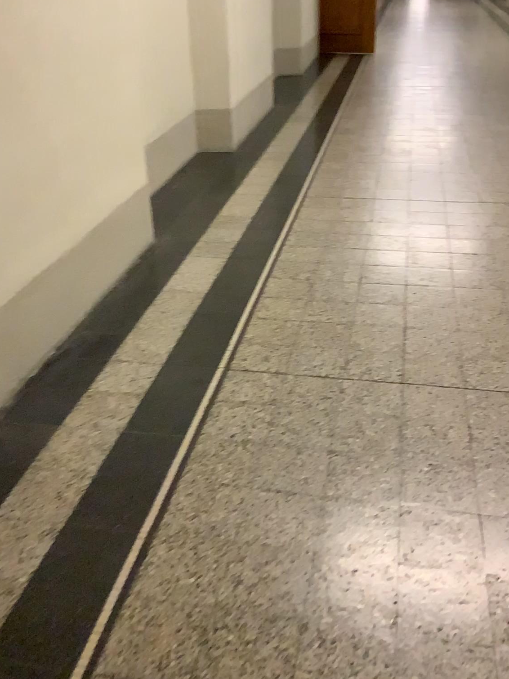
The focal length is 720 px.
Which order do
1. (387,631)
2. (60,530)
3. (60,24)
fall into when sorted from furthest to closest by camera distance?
1. (60,24)
2. (60,530)
3. (387,631)

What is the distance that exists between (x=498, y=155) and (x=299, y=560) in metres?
3.96

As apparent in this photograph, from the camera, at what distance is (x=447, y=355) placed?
2565mm

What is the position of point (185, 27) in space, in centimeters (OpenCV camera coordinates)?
(-47, -209, 474)

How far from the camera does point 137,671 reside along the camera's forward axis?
1.49 m

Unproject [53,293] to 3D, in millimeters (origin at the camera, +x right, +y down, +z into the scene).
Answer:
(-745, -169, 2670)

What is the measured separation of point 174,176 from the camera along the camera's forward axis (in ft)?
15.7

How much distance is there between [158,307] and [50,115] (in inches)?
33.7

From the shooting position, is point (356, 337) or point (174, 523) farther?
point (356, 337)

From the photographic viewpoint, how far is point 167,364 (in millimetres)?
2559

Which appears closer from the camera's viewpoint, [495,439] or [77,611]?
[77,611]

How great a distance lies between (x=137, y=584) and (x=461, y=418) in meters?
1.11

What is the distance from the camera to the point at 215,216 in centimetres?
399

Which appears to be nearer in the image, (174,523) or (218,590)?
(218,590)

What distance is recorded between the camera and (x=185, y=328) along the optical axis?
2800 mm

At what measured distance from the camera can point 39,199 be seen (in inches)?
98.0

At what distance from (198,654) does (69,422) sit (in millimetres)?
987

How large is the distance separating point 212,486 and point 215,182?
2961mm

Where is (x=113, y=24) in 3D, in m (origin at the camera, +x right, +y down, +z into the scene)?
(-0.59, -1.33, 3.00)

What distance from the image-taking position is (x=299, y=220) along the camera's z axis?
12.7ft

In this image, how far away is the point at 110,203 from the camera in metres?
3.18

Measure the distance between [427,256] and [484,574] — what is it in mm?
1966

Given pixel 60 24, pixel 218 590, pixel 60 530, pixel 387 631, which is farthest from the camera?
pixel 60 24
